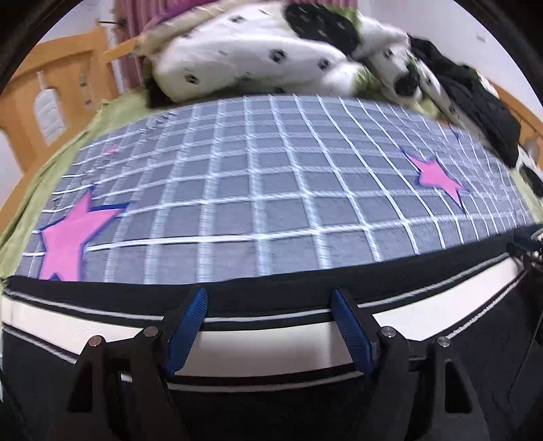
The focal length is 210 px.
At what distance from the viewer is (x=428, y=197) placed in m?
0.185

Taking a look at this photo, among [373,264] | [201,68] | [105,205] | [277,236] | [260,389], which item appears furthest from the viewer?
[201,68]

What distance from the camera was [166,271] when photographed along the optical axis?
0.137 metres

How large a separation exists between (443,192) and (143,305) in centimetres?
32.9

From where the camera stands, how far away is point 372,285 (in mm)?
118

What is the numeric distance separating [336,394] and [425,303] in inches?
3.47

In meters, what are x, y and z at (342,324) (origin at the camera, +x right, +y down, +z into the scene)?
(0.037, 0.045, 0.094)

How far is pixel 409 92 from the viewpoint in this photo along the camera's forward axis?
348mm

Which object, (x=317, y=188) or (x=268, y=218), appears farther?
(x=317, y=188)

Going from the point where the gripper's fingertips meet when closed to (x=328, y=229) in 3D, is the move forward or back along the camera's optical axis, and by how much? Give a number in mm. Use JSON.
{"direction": "forward", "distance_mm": 28}

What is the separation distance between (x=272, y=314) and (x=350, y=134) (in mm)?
266

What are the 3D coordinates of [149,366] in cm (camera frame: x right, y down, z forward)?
(-4.0, 4.4, 5.2)

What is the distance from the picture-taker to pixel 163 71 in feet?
0.944

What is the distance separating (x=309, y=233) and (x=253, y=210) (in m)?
0.049

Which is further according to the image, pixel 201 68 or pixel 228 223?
pixel 201 68

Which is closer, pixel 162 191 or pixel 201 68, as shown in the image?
pixel 162 191

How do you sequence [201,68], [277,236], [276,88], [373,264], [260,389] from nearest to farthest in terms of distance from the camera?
[260,389], [373,264], [277,236], [201,68], [276,88]

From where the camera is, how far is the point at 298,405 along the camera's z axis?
8.4 centimetres

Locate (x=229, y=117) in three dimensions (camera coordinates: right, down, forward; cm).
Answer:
(-5.9, -17.9, 27.7)

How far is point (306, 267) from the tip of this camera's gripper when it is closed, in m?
0.030

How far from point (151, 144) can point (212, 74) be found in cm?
18.7

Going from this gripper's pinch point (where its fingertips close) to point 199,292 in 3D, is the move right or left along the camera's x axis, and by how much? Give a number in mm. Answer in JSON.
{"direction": "left", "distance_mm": 37}

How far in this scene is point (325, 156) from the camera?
22.0 cm

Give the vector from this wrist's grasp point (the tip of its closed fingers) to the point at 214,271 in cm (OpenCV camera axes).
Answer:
(-3.6, -1.0, 0.7)

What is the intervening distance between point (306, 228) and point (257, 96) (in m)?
0.289

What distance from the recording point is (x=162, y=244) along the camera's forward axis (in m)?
0.150

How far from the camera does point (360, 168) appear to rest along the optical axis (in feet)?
0.690
